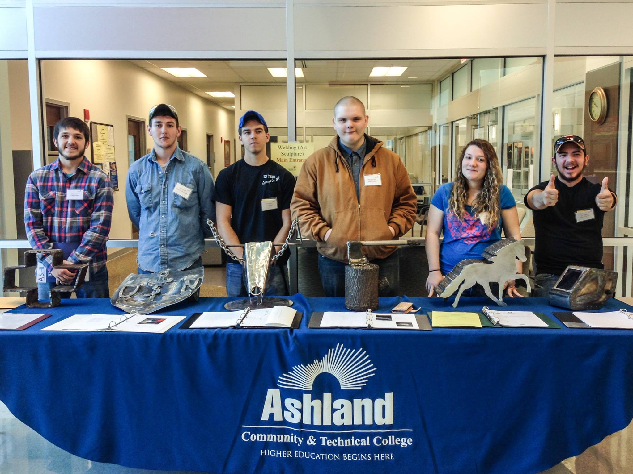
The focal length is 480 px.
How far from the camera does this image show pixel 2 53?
10.7 feet

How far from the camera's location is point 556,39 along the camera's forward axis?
3.19 metres

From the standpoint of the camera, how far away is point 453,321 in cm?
191

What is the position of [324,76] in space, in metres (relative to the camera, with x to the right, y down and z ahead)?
(0.06, -1.18, 3.56)

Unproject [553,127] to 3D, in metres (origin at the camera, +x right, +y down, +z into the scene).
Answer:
(1.62, -0.75, 3.32)

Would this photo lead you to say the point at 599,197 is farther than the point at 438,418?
Yes

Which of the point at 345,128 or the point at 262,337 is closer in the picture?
the point at 262,337

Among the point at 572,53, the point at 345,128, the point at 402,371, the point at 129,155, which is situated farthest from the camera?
the point at 129,155

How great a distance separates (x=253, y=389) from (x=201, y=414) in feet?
0.74

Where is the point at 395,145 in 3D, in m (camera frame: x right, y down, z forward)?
(0.65, -0.75, 3.96)

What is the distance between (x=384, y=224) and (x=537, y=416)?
1.09 m

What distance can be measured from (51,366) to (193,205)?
43.9 inches

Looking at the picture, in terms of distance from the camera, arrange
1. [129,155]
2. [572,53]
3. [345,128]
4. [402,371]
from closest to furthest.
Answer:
[402,371], [345,128], [572,53], [129,155]

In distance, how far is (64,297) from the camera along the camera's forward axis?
272cm

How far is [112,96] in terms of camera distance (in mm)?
4855

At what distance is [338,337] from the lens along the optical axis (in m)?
1.82

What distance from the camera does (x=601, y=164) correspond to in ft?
11.4

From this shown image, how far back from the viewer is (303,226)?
244 cm

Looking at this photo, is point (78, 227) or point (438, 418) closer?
point (438, 418)

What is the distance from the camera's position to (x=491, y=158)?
229cm

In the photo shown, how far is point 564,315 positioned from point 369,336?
0.86 meters

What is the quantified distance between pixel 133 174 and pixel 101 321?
968 mm

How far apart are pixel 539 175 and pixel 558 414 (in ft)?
6.55
